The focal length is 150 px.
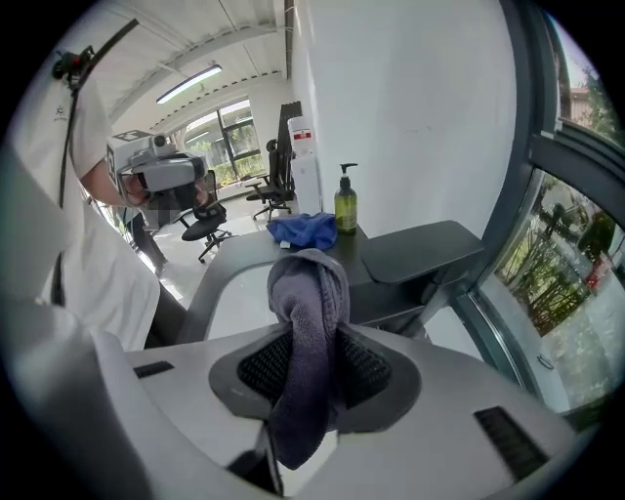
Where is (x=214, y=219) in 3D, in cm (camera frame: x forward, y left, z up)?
(164.4, 129.1, 42.2)

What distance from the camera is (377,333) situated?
0.268ft

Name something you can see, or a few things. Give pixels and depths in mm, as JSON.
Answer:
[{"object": "grey cloth", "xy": [304, 338], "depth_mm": 90}]

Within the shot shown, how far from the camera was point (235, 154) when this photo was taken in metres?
3.32

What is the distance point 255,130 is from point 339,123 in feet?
11.43

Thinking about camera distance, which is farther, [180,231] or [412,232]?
[180,231]

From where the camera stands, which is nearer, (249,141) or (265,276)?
(265,276)

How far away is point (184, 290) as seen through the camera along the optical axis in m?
1.44

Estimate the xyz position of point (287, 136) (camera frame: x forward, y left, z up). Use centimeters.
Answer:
(186.7, 41.9, 175.3)

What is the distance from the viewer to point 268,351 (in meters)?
0.07

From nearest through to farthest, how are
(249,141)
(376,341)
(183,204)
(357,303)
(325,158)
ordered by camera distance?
(376,341)
(357,303)
(183,204)
(325,158)
(249,141)

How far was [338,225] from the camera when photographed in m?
0.41

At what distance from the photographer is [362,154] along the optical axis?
48.5 centimetres

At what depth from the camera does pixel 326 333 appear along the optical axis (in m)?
0.09

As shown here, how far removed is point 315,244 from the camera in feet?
1.27

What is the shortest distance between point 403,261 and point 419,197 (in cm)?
28.8

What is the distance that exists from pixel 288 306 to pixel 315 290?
2.3 centimetres

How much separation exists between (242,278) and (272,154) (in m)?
2.04
